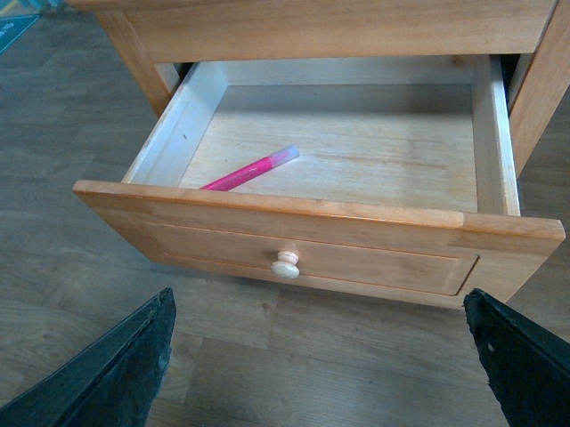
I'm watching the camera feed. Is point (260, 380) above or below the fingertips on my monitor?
Point (260, 380) appears below the fingertips in the image.
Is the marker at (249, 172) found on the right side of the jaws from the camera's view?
no
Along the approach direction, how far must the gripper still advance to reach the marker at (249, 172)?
312 millimeters along the approach axis.
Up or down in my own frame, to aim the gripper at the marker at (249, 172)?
It's down.
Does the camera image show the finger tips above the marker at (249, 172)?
No.
